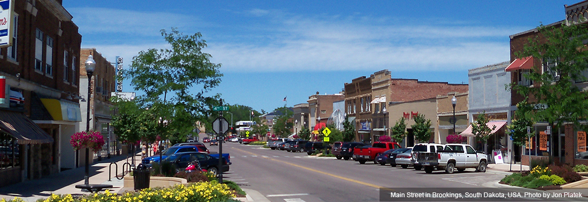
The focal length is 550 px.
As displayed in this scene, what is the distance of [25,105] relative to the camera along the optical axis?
21.5m

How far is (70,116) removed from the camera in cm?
2505

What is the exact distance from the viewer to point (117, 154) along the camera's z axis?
164 feet

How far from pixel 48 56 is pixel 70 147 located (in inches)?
282

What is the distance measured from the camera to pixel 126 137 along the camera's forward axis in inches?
1289

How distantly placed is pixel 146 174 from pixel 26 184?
7.37m

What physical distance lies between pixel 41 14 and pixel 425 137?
1251 inches

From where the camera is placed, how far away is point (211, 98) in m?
19.7

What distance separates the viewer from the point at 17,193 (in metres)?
18.0

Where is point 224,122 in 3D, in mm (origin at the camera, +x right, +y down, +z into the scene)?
(-2449, 751, 19156)

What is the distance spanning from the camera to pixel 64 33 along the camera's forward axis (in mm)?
27453

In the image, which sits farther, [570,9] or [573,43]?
[570,9]

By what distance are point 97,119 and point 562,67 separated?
109ft

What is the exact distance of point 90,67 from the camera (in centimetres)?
1983

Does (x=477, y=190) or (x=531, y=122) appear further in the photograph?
(x=531, y=122)

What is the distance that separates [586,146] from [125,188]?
81.3ft

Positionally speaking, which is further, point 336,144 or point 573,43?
point 336,144

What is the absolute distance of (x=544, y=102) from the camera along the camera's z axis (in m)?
21.2

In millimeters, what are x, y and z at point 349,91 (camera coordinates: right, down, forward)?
(7274, -1265, 71750)

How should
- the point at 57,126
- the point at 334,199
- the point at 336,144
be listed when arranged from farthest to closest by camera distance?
the point at 336,144
the point at 57,126
the point at 334,199

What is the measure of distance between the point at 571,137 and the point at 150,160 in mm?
23582

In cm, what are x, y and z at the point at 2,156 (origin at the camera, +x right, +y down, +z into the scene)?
(-1049, 202, 1964)

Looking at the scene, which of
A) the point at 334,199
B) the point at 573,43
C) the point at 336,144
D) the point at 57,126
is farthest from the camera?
the point at 336,144
